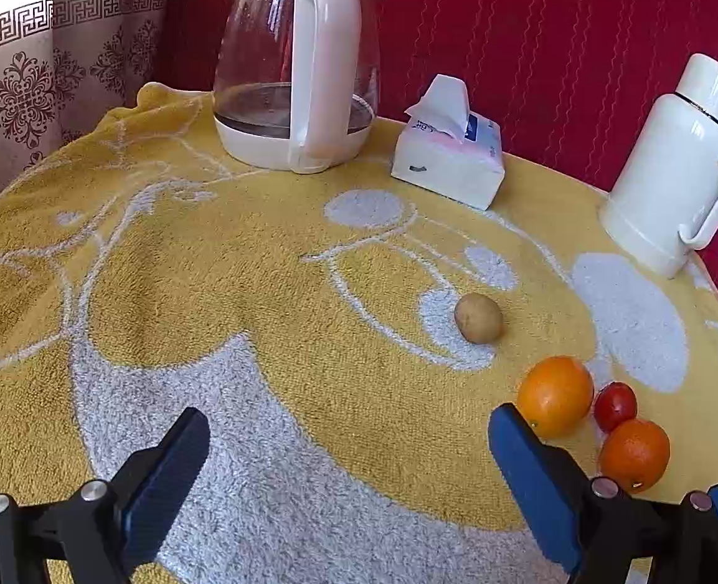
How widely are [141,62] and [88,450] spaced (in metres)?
0.830

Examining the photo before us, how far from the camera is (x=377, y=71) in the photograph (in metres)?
0.317

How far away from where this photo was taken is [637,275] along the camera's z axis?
0.300 meters

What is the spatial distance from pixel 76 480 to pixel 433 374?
0.568 feet

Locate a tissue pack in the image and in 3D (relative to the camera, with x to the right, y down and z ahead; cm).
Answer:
(448,157), at (7.4, -11.1, 29.8)

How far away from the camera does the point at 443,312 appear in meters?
0.217

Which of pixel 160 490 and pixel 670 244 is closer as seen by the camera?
pixel 160 490

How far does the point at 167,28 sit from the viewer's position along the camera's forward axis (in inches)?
24.63

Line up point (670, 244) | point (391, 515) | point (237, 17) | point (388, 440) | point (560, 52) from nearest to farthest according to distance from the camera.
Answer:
point (391, 515), point (388, 440), point (237, 17), point (670, 244), point (560, 52)

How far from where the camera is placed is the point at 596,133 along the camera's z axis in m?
0.637

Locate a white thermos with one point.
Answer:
(675, 159)

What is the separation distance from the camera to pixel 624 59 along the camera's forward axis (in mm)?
552

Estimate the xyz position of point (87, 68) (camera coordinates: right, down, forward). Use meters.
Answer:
(-0.466, -0.394, 0.456)

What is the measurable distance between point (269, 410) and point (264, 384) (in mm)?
14

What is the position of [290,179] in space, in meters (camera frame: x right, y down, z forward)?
(-0.054, -0.090, 0.295)

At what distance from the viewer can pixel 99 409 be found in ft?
0.439

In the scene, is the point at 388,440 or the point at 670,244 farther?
the point at 670,244

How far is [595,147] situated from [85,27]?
991 millimetres

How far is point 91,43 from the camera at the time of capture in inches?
17.00

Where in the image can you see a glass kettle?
(296, 60)
